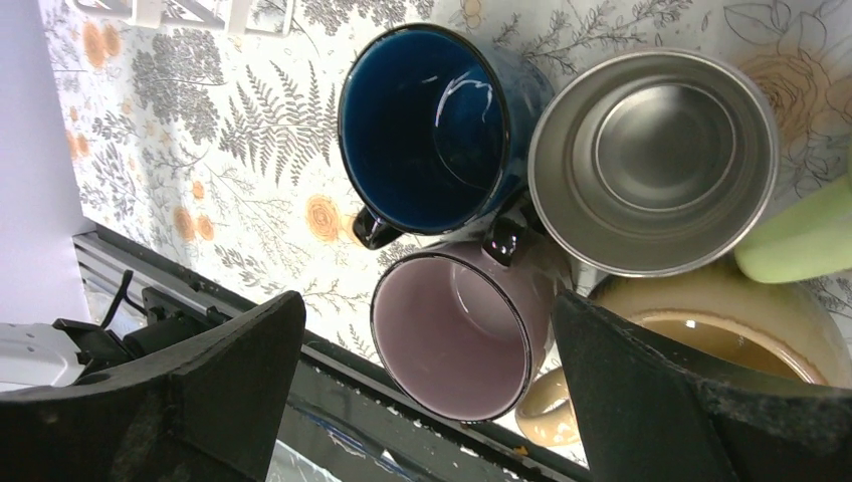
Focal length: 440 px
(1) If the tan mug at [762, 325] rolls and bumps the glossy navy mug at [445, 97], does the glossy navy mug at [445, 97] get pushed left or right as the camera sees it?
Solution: Left.
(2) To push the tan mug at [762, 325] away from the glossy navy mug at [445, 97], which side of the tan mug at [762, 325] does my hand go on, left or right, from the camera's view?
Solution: Left.
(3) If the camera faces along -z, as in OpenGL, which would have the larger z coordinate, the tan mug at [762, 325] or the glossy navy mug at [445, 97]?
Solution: The tan mug.
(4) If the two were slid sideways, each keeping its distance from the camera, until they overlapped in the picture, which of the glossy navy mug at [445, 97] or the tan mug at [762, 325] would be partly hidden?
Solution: The glossy navy mug.
